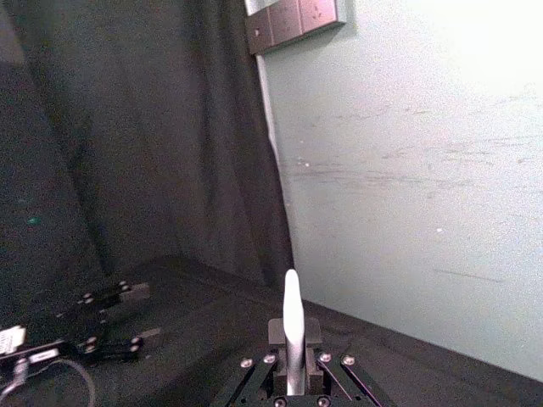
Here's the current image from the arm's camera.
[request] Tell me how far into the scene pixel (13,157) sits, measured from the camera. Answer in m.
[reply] approx. 0.659 m
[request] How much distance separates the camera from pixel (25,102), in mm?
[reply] approx. 658 mm
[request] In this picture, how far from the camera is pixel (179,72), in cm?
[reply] approx. 81.0 cm
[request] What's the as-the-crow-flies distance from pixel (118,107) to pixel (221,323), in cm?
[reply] approx. 54.4 cm
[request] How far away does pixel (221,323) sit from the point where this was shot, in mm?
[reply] approx. 532 mm
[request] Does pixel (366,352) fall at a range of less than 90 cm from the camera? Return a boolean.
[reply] true
